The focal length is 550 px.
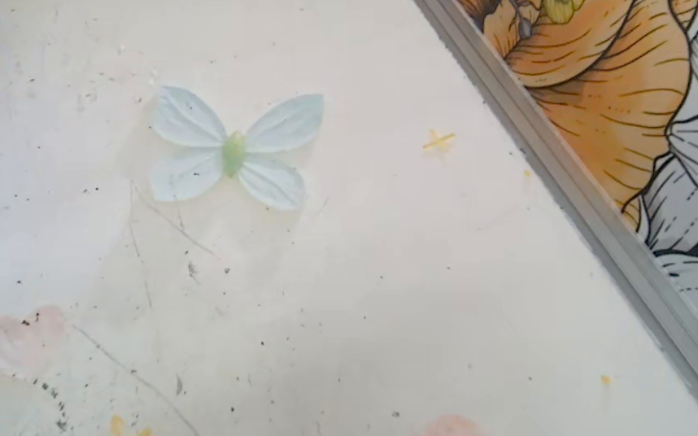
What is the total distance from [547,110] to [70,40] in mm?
350

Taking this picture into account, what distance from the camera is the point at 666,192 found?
35.7 cm

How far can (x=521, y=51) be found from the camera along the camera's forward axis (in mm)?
445

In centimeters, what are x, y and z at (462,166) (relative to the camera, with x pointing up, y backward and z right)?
(2.9, -33.3, 6.6)

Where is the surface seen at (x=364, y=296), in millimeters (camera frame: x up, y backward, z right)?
(-37, -278, 6)

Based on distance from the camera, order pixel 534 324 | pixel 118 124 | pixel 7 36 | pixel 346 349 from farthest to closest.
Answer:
pixel 7 36, pixel 118 124, pixel 534 324, pixel 346 349

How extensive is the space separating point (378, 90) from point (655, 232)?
0.656 feet

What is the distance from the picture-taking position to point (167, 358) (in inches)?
9.71

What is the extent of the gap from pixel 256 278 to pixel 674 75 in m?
0.265

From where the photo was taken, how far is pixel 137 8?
372 millimetres

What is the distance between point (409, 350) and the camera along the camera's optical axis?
26.6 cm

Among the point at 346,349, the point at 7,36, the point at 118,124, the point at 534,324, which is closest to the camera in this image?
the point at 346,349

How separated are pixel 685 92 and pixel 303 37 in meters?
0.237

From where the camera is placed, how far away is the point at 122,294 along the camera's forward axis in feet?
0.850

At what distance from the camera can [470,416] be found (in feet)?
0.834

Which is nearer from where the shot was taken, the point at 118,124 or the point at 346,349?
the point at 346,349

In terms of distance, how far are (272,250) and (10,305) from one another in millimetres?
127

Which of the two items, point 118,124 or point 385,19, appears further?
point 385,19

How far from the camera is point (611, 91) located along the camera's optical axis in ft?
1.232

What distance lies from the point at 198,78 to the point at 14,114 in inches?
4.34

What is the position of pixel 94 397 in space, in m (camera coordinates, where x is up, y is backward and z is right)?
(-0.073, -0.233, -0.112)

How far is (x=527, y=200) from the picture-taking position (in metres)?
0.325

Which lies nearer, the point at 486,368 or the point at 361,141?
the point at 486,368
